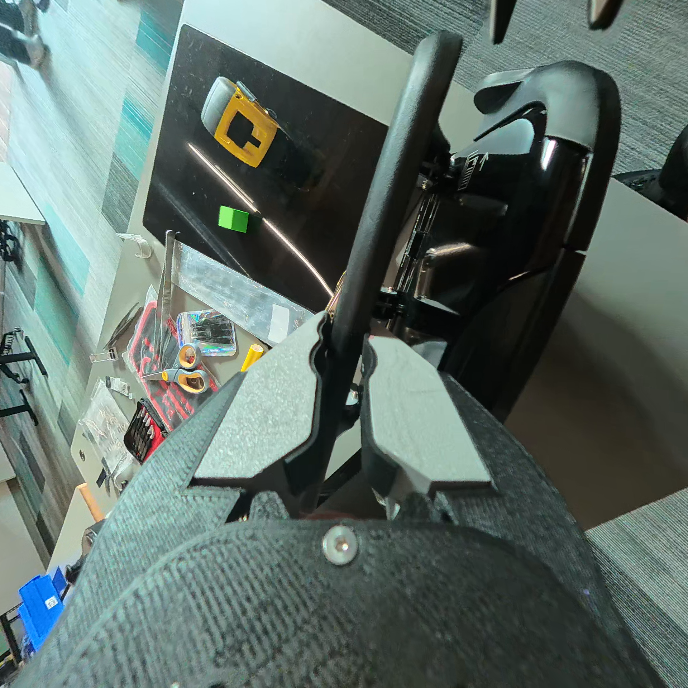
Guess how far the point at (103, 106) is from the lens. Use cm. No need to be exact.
Estimated at 193 cm.
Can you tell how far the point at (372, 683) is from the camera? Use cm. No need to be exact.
Maybe 4 cm.
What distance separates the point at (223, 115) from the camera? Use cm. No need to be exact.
The camera is 28 cm from the point at (223, 115).
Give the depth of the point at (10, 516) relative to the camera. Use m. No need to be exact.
I'd say 4.55 m.
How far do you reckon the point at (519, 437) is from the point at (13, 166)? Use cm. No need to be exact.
Around 466 cm, point to point.
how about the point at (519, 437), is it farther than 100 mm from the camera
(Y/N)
Y
